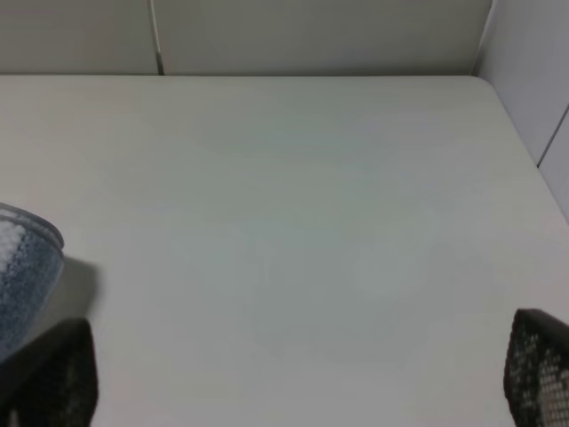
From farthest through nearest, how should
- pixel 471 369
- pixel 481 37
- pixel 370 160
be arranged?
pixel 481 37
pixel 370 160
pixel 471 369

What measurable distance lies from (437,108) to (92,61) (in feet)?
1.303

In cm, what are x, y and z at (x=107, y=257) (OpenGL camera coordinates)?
(-15.2, -3.5, -45.8)

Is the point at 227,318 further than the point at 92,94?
No

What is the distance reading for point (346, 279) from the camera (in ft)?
1.479

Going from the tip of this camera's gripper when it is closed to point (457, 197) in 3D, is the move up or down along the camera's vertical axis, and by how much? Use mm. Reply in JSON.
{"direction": "up", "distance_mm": 47}

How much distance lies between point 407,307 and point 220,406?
164 mm

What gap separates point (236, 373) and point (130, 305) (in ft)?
0.339

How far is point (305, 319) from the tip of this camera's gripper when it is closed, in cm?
30.8

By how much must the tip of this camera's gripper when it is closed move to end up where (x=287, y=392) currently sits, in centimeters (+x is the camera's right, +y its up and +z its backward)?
(-0.3, -9.5, -26.3)

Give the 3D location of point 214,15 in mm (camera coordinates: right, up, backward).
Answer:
(-79, 216, -590)

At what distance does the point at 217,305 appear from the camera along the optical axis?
1.409ft

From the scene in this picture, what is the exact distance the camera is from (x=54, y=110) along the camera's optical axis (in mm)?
588

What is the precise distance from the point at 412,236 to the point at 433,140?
143mm

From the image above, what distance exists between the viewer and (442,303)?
1.433 feet

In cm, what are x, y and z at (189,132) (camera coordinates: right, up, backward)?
(-10.4, 8.7, -57.2)

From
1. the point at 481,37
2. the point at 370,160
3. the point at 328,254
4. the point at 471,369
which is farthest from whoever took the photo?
the point at 481,37

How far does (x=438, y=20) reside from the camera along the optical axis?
61.8 cm

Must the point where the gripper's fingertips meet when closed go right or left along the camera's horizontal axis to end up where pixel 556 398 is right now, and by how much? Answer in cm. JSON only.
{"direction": "right", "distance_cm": 5.1}

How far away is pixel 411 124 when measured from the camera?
59.7 centimetres

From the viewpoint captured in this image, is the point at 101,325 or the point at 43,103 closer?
the point at 101,325

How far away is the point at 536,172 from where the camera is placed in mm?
552

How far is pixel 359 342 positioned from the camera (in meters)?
0.411

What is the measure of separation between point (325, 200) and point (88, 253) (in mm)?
216

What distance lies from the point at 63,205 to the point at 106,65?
211mm

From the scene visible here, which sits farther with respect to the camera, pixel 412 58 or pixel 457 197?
pixel 412 58

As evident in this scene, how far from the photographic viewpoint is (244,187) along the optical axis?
52.1 centimetres
